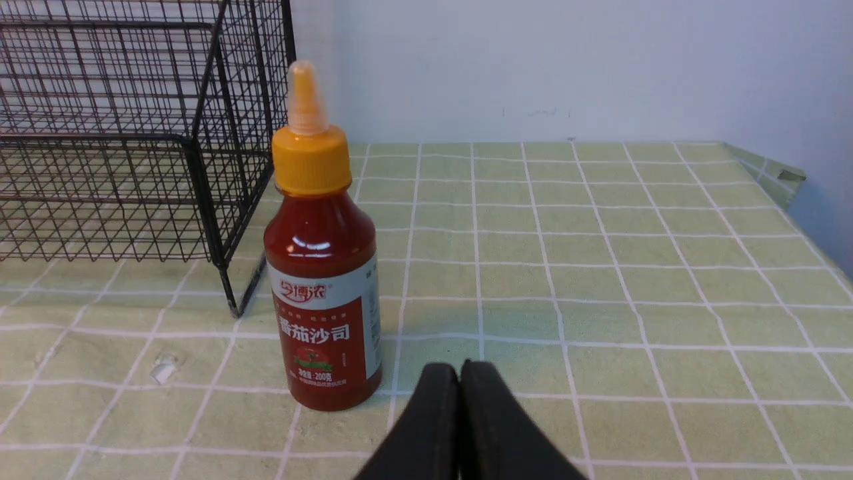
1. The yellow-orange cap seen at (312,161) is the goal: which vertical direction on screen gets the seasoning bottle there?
up
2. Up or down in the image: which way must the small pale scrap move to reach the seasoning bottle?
up
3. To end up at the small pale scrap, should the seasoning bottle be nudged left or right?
left
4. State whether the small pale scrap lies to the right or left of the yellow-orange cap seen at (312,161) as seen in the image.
left
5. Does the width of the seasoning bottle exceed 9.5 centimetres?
no
